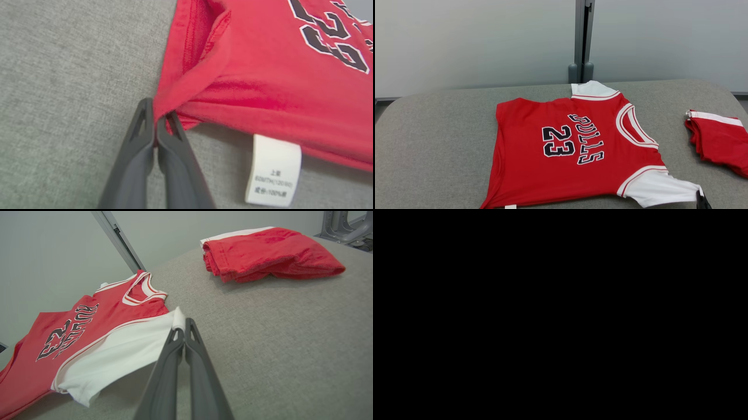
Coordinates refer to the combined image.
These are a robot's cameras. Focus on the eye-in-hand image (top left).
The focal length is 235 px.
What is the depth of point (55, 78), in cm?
11.0
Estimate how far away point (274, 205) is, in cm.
11.4
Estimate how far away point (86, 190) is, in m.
0.09
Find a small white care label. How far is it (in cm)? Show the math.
Position in the image: (273, 170)
Edge pixels: (269, 205), (278, 140)
Size in pixels = sqrt((278 - 269)^2 + (205 - 140)^2) = 66 px
Physical size: about 3.2 cm
Distance = focal length * physical size / size in pixels = 235 * 3.2 / 66 = 11.4 cm
